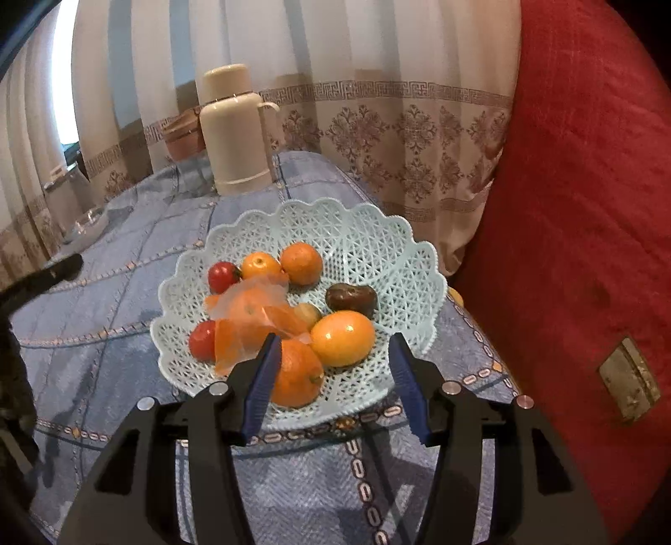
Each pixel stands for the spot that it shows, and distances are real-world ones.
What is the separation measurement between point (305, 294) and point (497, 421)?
0.192 meters

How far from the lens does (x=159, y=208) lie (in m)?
0.441

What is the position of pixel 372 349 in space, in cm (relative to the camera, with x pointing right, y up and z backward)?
(2.9, -5.4, -17.7)

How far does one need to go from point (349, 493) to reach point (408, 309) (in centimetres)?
13.1

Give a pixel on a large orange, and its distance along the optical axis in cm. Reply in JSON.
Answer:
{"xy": [296, 373], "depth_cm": 12.7}

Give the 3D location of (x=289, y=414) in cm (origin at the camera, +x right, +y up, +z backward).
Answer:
(-2.4, -7.6, -12.5)

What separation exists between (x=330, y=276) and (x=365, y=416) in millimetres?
139

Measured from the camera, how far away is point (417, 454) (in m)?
0.120

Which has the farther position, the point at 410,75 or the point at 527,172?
the point at 527,172

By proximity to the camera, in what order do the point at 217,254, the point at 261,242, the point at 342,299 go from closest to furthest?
1. the point at 342,299
2. the point at 217,254
3. the point at 261,242

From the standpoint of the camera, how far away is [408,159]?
2.269 feet

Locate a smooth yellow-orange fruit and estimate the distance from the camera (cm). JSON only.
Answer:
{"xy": [342, 338], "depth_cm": 15.7}

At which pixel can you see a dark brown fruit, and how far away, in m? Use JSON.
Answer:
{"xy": [350, 299], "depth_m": 0.185}

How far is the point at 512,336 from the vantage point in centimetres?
80.0

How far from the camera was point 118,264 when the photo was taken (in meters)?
0.307

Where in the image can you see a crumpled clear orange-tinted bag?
(248, 319)

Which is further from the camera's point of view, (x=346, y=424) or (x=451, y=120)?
(x=451, y=120)

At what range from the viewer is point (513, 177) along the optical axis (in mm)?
727

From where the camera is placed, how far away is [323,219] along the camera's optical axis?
0.848 ft

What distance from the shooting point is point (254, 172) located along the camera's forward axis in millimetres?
428

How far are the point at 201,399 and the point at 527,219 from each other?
988 mm
